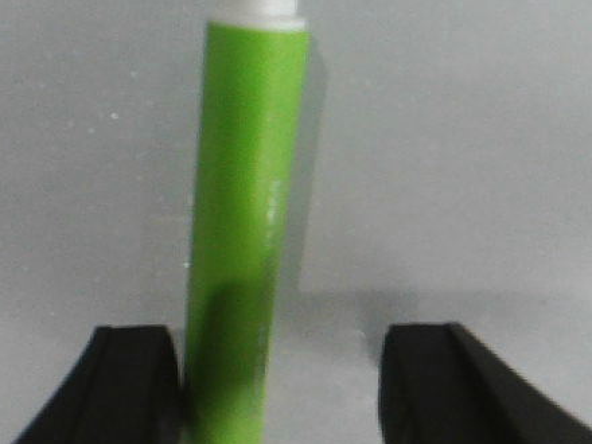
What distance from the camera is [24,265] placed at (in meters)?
0.116

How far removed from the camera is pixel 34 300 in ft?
0.389

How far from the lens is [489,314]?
0.116 m

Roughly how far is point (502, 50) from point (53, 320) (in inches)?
3.50

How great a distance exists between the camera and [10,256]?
0.115 metres

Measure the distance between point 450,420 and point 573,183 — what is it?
0.044m

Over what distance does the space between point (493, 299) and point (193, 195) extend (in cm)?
5.4

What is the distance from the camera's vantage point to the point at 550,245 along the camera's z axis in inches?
4.36

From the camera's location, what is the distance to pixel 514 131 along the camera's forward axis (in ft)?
0.342

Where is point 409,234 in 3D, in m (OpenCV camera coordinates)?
(0.019, 0.002, 0.111)

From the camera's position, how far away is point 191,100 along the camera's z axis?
0.104 metres

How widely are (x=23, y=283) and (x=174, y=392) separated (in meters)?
0.035

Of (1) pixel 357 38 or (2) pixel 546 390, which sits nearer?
(1) pixel 357 38

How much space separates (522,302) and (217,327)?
5.2cm

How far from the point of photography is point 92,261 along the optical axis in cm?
11.5

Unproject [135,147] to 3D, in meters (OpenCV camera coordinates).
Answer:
(-0.026, -0.012, 0.107)

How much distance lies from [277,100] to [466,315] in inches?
2.04

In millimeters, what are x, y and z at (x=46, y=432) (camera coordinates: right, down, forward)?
(-31, 26, 82)

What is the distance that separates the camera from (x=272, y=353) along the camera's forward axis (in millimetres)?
120
